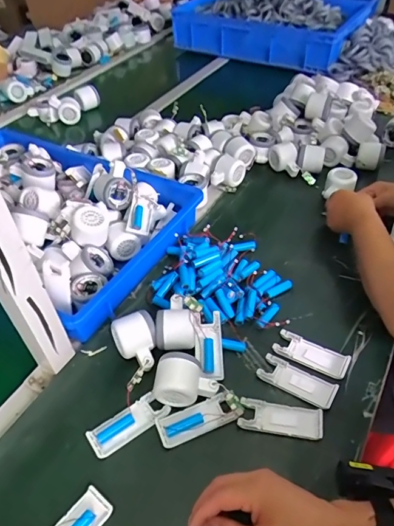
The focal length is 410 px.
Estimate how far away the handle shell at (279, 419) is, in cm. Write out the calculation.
Edges: (238, 419), (322, 432)
True size: about 10.9 cm
Apparent size = sqrt((322 - 238)^2 + (432 - 419)^2) = 85 px
Depth = focal length * true size / apparent size = 410 * 10.9 / 85 = 52.6 cm
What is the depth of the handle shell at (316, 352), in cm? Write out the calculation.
Edges: (274, 343), (346, 372)
True size: about 11.1 cm
Apparent size = sqrt((346 - 274)^2 + (372 - 343)^2) = 78 px
Depth = focal length * true size / apparent size = 410 * 11.1 / 78 = 58.3 cm
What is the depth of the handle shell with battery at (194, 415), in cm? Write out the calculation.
Edges: (159, 436), (239, 401)
True size: about 11.2 cm
Apparent size = sqrt((239 - 159)^2 + (436 - 401)^2) = 87 px
Depth = focal length * true size / apparent size = 410 * 11.2 / 87 = 52.8 cm
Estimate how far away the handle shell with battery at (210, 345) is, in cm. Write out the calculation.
Edges: (214, 311), (218, 381)
True size: about 10.0 cm
Apparent size = sqrt((218 - 214)^2 + (381 - 311)^2) = 70 px
Depth = focal length * true size / apparent size = 410 * 10.0 / 70 = 58.6 cm
